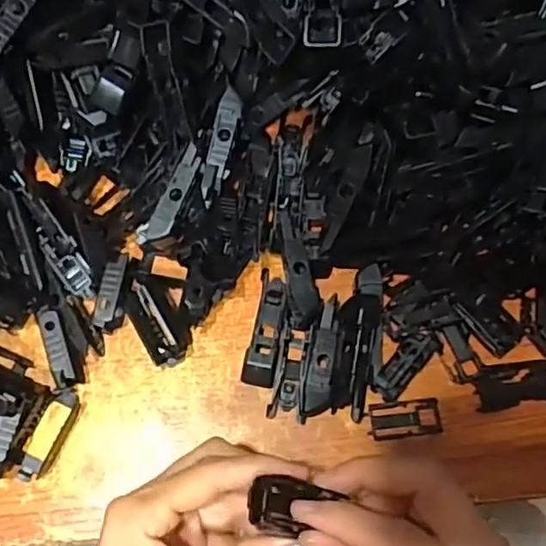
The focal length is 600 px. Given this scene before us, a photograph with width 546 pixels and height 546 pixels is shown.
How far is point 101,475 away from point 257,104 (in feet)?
0.752

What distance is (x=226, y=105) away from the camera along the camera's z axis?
341 mm

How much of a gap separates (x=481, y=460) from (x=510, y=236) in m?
0.124

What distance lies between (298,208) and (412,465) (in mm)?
174

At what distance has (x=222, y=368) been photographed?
34.6 cm

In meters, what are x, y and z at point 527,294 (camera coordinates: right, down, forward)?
(0.150, 0.013, 0.364)

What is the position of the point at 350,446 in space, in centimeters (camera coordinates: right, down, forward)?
(4.3, 9.6, 33.4)

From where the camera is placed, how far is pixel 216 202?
341mm

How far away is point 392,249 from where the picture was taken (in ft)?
1.110

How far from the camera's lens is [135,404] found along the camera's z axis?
1.109ft

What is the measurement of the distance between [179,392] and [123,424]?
3.6 centimetres

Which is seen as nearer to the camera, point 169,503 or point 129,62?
point 169,503

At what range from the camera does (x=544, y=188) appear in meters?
0.309

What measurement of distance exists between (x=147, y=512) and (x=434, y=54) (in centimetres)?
26.9

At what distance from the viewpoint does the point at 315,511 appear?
234mm

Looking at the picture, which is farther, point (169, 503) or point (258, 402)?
point (258, 402)

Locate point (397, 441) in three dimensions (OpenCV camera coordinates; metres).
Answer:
(0.068, 0.092, 0.331)

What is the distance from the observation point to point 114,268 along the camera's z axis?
0.342 m

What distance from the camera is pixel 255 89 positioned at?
354 mm

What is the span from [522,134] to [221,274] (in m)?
0.182
